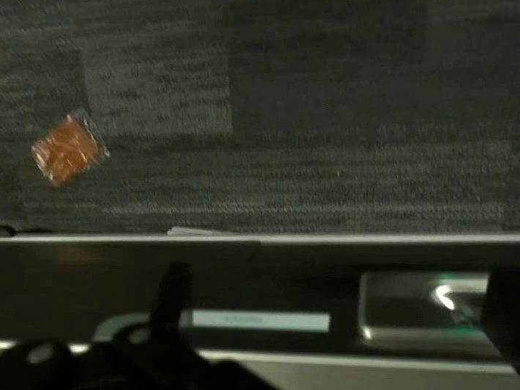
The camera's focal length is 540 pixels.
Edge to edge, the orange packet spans 12 centimeters.
